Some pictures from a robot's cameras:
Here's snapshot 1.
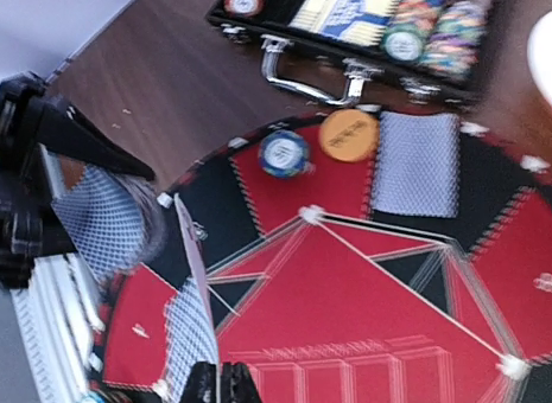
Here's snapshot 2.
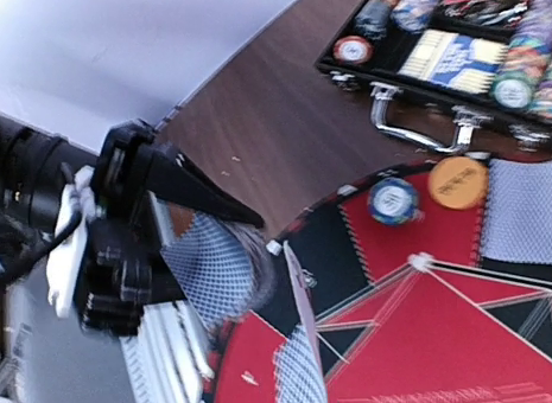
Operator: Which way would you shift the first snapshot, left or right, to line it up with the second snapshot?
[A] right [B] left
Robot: [A]
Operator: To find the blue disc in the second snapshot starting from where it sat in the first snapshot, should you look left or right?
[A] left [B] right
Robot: [B]
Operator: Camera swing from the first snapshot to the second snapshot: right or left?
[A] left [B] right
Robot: [A]
